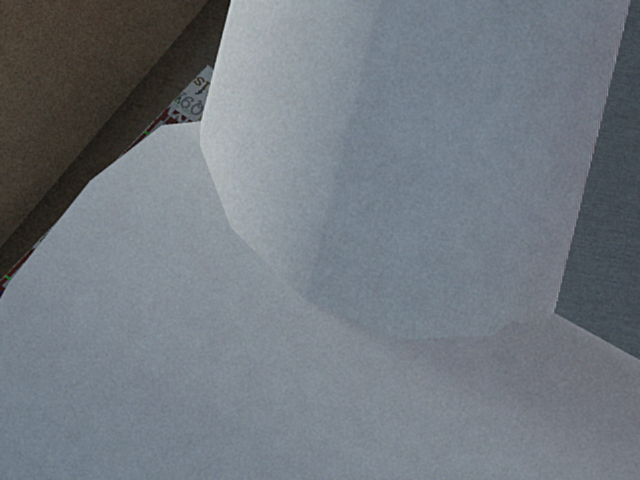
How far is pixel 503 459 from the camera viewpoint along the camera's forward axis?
137 mm

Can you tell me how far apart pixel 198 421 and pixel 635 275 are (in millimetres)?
455

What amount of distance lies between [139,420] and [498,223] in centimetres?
5.3

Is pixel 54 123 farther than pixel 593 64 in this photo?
Yes

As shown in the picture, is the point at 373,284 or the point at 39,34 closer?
the point at 373,284

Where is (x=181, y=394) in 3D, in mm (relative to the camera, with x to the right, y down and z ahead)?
(-17, 19, 139)

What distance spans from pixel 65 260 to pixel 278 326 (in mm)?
29

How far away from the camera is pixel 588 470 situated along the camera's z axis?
0.137 meters

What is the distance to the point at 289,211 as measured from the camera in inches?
5.83

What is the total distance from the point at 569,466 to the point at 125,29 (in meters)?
0.448

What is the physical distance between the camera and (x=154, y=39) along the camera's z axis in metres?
0.583

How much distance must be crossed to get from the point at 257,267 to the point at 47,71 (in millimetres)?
379

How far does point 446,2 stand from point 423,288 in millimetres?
37

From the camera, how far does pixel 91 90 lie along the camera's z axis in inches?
21.62

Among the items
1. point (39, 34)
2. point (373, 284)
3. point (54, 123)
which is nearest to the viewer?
point (373, 284)

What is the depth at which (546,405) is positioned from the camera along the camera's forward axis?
14.3 cm

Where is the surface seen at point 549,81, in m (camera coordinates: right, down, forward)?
(0.031, -0.021, 0.150)

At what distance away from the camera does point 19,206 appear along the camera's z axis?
21.49 inches

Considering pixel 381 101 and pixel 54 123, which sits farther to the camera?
pixel 54 123

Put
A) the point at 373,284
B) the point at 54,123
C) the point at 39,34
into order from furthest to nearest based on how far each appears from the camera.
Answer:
the point at 54,123
the point at 39,34
the point at 373,284

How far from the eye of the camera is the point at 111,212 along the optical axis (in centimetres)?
14.9

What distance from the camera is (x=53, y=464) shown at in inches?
5.58

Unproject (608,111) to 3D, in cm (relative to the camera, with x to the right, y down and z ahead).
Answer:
(15.5, -6.9, 60.0)
